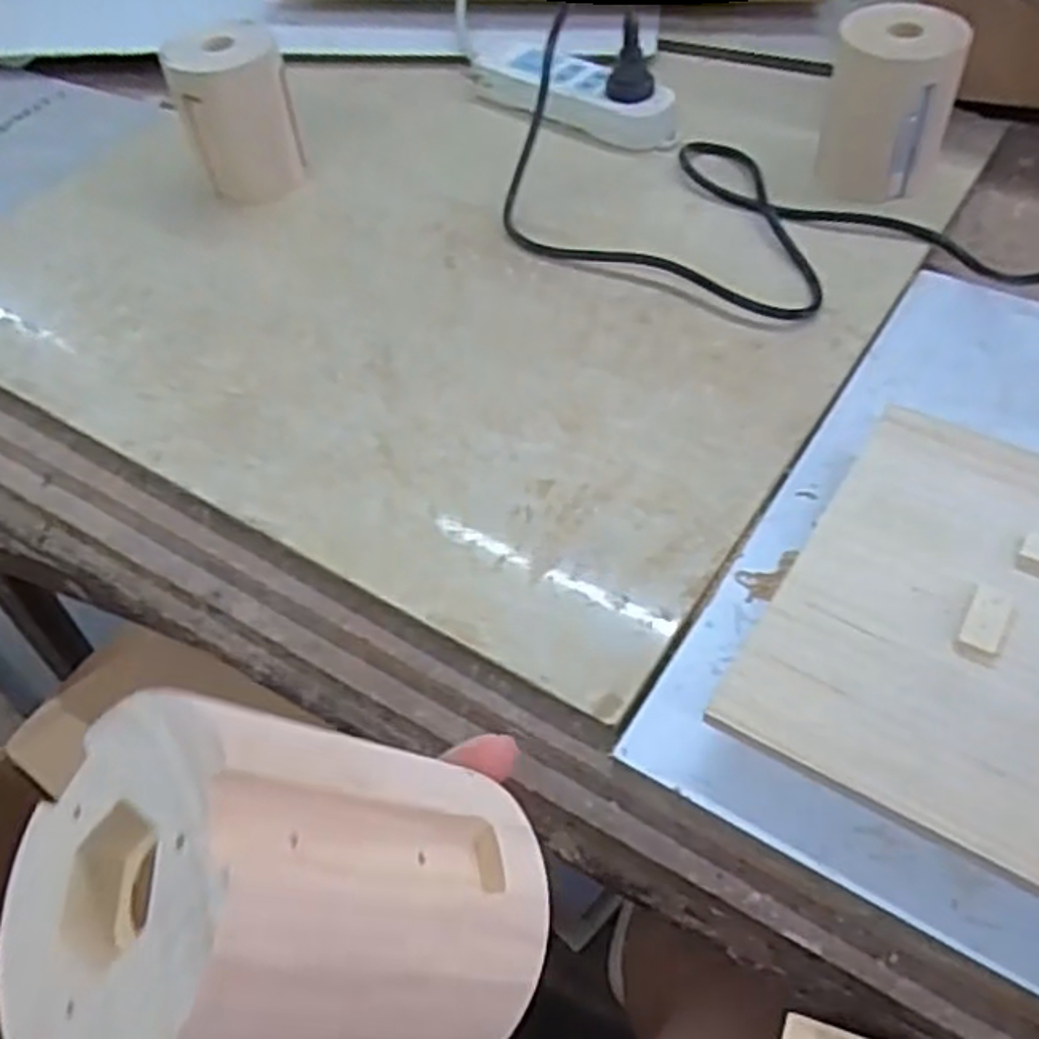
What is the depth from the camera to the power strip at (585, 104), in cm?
74.7
